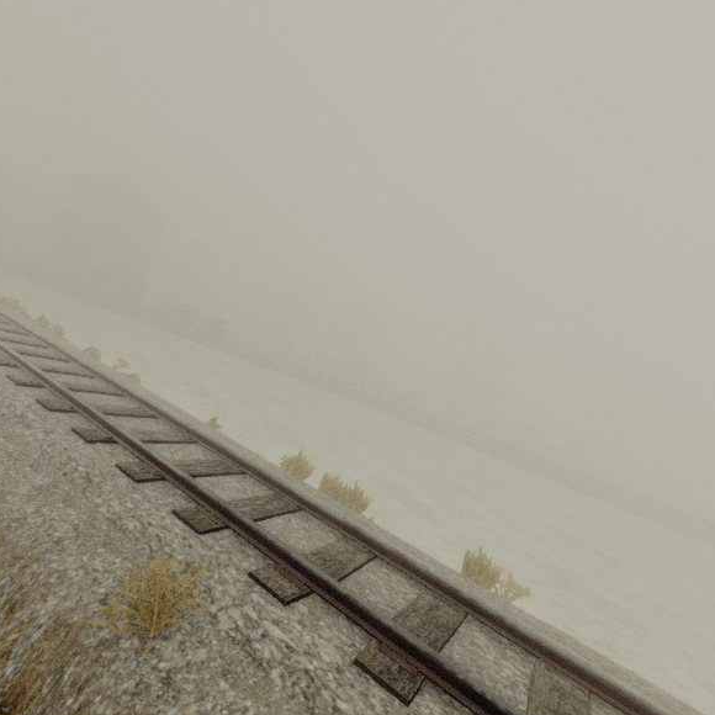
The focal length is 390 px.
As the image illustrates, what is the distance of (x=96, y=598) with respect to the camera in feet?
11.3

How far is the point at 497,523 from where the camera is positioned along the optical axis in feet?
47.5

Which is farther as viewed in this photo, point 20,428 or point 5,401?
point 5,401

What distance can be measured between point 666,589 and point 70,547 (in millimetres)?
17524

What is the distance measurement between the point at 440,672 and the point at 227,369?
28.9 metres

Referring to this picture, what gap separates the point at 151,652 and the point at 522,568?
1051 centimetres

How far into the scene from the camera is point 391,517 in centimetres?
1128

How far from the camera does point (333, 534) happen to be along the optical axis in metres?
5.84

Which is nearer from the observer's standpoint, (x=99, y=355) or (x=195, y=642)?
(x=195, y=642)

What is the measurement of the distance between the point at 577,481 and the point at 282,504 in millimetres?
32839

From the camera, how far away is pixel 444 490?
1681 cm

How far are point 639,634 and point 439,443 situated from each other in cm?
2175

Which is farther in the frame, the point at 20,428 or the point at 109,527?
the point at 20,428

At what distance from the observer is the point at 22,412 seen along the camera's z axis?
6.57 metres

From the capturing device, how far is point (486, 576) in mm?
6504

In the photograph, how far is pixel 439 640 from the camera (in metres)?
4.05

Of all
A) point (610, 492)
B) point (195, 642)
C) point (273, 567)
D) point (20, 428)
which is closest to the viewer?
point (195, 642)

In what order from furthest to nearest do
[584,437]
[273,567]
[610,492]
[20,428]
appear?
[584,437] > [610,492] > [20,428] > [273,567]

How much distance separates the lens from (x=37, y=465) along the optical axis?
5.28m

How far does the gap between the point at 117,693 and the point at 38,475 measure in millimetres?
3385
